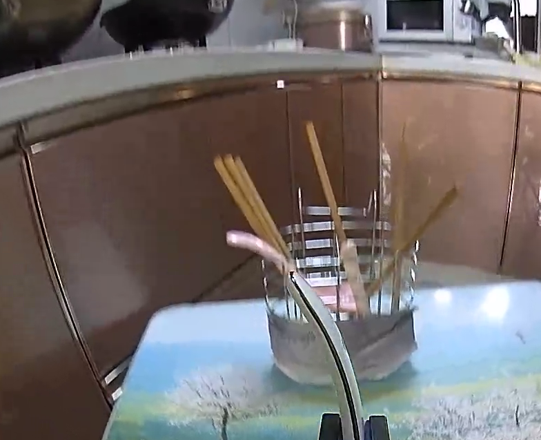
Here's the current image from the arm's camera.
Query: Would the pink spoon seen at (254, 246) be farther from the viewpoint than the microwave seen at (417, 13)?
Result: nope
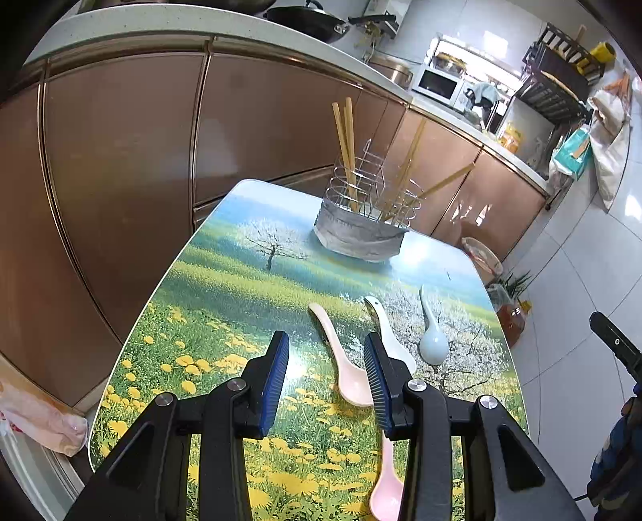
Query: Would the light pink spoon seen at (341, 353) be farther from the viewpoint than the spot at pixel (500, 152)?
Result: nope
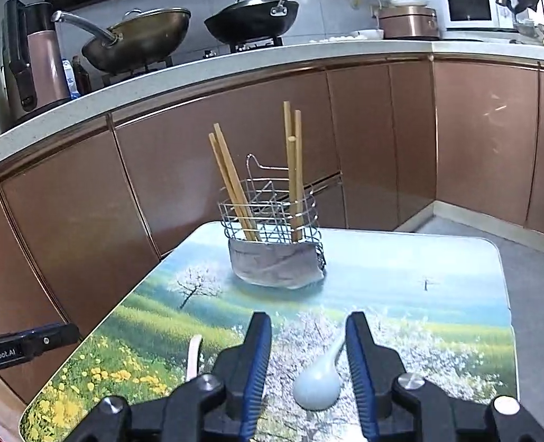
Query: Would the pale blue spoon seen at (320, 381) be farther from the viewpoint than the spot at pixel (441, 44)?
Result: nope
